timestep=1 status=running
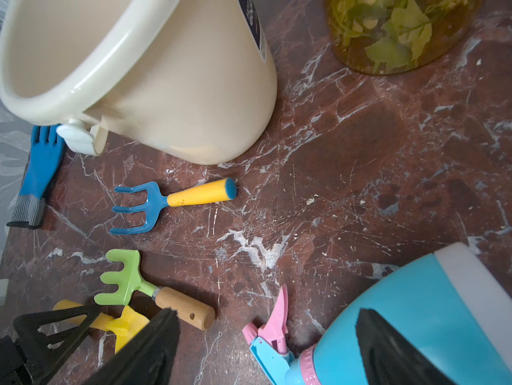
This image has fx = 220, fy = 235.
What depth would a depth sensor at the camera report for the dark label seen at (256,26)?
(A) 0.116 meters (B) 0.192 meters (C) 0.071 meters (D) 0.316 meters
(B)
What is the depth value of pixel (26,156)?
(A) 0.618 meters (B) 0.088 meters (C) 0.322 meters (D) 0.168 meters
(A)
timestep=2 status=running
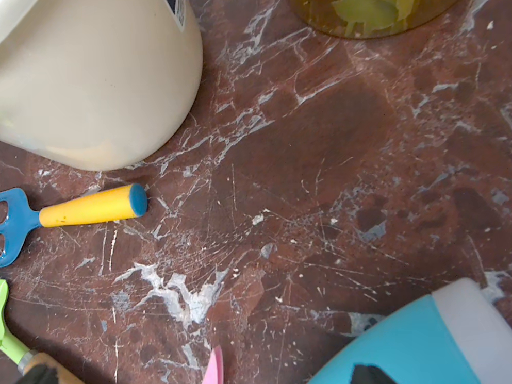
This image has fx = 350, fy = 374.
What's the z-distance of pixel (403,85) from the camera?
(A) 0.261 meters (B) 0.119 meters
(A)
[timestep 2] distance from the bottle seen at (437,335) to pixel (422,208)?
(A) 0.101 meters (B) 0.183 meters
(A)
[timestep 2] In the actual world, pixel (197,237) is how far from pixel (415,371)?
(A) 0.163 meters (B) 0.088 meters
(A)
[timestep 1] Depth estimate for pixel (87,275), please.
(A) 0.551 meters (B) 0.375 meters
(B)
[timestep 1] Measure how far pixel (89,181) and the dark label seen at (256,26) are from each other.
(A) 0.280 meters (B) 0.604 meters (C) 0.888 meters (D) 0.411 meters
(D)
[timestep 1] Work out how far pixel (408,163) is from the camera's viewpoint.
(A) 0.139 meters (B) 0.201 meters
(B)
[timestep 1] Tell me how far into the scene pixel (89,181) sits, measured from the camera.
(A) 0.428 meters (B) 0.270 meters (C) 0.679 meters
(A)
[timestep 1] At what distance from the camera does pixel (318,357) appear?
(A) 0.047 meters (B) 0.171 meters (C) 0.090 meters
(B)
